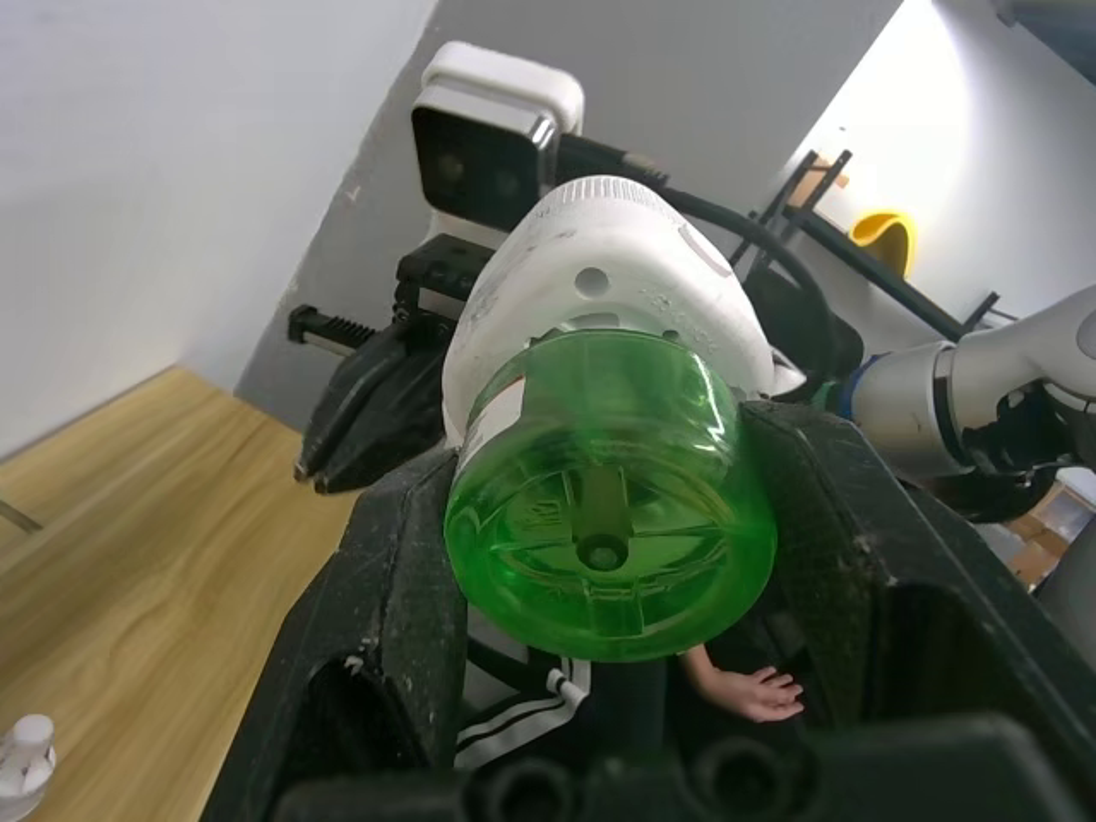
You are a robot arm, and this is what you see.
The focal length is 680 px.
What's the range from the camera to the green bottle? Use a full sentence.

The green bottle has a depth from the camera of 83 mm.

With the gripper opened to 26 mm, will the green bottle fit between the fingers? Write 1 for yes and 0 for no.

0

